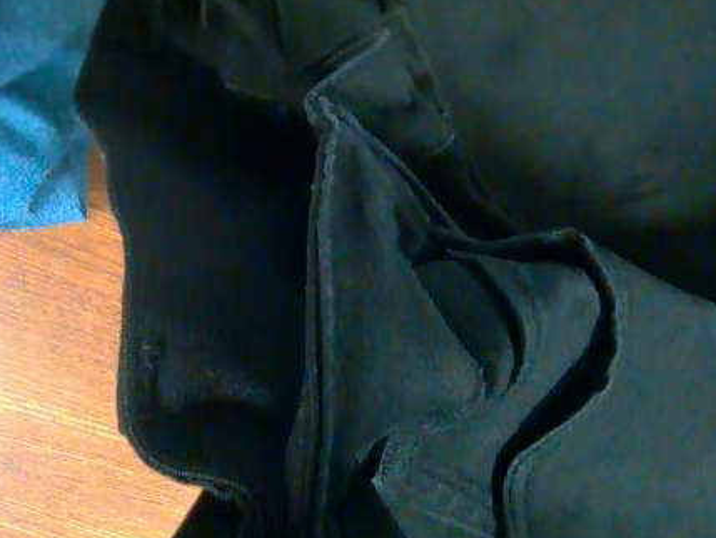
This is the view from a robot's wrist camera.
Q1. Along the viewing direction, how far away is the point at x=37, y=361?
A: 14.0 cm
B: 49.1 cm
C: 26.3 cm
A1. C

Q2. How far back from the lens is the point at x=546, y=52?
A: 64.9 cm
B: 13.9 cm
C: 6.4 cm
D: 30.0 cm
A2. D

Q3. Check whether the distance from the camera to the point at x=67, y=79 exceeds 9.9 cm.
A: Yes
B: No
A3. A

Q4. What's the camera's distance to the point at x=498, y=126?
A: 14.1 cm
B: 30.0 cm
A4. B

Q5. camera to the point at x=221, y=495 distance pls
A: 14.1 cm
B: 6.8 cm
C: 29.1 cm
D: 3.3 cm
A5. B

